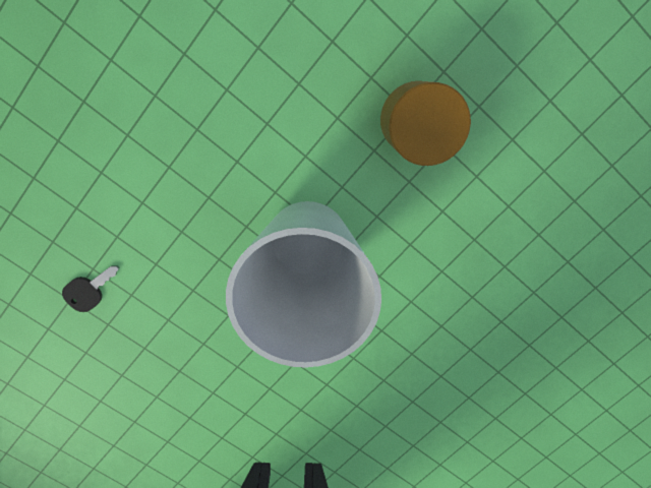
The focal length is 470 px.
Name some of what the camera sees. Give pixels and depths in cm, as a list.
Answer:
- cylinder [425, 122]: 23.5 cm
- key [86, 290]: 30.2 cm
- cup [303, 289]: 28.5 cm

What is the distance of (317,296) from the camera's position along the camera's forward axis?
277mm

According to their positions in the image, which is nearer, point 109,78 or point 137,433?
point 109,78

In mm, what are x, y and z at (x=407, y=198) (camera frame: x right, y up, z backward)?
(50, 28, -288)

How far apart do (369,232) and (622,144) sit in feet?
0.519

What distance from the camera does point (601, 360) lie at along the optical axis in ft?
1.083

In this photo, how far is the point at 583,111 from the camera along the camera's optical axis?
27.1 cm

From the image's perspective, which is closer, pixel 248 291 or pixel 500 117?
pixel 248 291

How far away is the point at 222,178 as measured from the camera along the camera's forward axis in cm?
28.2

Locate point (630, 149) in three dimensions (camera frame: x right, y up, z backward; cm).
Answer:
(18.2, 5.6, -27.9)

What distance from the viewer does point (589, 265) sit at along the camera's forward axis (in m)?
0.305

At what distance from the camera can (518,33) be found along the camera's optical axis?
0.256 meters

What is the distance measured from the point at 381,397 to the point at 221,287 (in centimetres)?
14.1

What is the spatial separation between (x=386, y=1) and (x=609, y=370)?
0.291m

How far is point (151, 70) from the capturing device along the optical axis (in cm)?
26.0

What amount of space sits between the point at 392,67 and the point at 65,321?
0.266 m

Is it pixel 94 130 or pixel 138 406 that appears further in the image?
pixel 138 406

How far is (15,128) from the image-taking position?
0.270m
